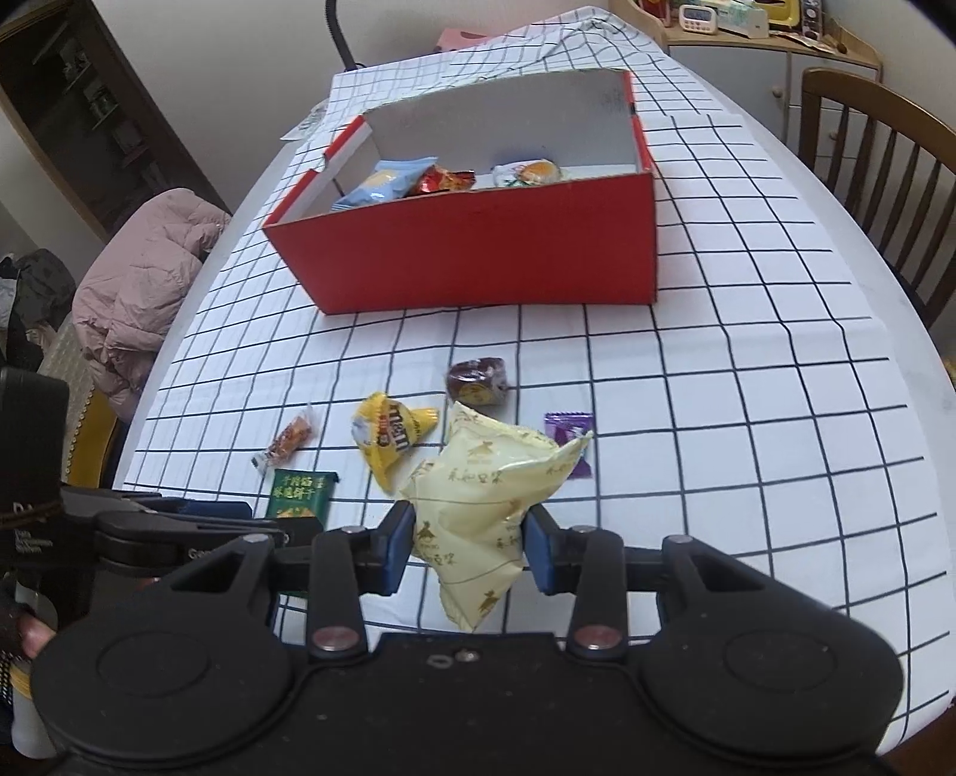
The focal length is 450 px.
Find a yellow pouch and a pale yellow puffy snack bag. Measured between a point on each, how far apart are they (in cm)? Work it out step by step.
Yellow pouch: pixel (386, 429), depth ≈ 26.2 cm
Pale yellow puffy snack bag: pixel (472, 494), depth ≈ 12.9 cm
Gap in the image plane ≈ 5.2 cm
Depth gap = 26.2 − 12.9 = 13.3 cm
Straight-line distance = √(gap in the image plane² + depth gap²) = √(5.2² + 13.3²) = 14.3 cm
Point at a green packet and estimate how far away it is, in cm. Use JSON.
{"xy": [300, 494], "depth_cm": 28.0}
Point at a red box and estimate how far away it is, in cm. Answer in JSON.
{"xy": [572, 240], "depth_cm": 25.7}
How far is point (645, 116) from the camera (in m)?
0.448
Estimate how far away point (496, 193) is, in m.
0.234
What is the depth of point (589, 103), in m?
0.346
